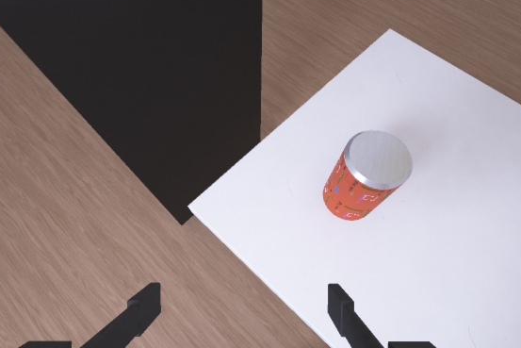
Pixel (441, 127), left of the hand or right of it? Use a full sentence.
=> To line up with pixel (441, 127), the gripper must shift right.
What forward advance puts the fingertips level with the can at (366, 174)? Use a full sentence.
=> Counting only the direction the gripper points, the can at (366, 174) is ahead of the jaw tips by 0.114 m.
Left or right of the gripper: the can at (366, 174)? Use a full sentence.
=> Relative to my fingers, the can at (366, 174) is on my right.
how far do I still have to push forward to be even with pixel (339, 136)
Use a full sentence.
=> In the gripper's forward direction, the gap from the tips to pixel (339, 136) measures 0.268 m.
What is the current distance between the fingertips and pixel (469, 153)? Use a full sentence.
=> Distance from the claw tips to pixel (469, 153) is estimated at 0.446 m.
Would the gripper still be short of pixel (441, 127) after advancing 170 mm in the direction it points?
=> Yes
